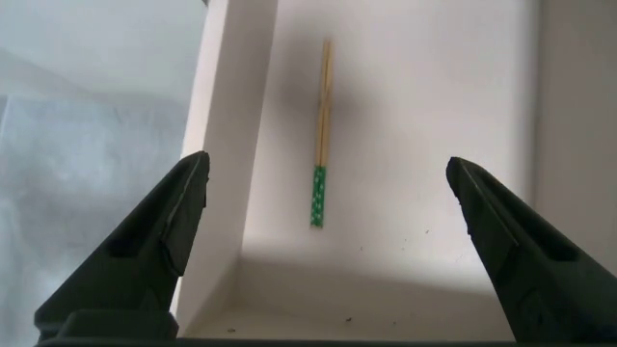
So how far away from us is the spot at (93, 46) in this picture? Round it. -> 17 in
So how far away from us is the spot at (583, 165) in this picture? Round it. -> 11 in
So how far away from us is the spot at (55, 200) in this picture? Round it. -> 34 in
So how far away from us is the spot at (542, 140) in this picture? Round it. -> 13 in
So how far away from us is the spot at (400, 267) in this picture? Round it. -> 14 in
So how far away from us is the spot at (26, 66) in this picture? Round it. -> 21 in
